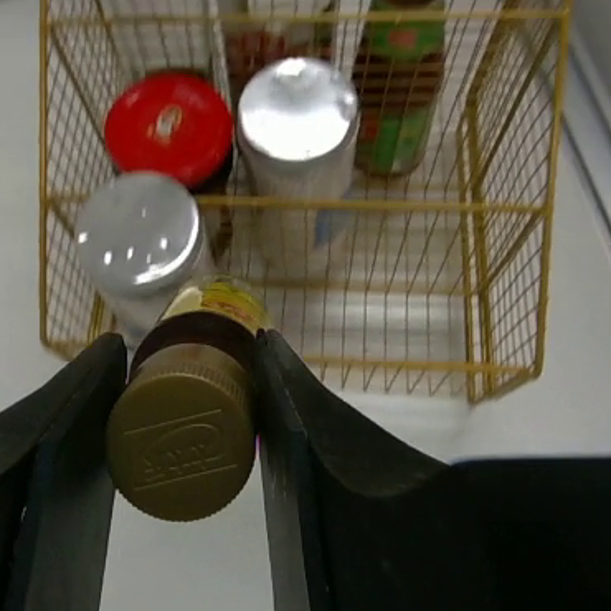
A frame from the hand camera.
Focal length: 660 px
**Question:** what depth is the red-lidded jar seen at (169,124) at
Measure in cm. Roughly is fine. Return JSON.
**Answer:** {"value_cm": 33}

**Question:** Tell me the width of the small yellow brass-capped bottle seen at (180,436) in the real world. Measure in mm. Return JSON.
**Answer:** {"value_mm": 23}

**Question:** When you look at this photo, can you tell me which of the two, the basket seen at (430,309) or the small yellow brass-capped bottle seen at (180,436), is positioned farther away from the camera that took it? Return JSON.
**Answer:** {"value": "basket"}

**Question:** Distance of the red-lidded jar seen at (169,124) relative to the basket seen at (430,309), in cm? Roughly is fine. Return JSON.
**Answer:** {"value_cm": 23}

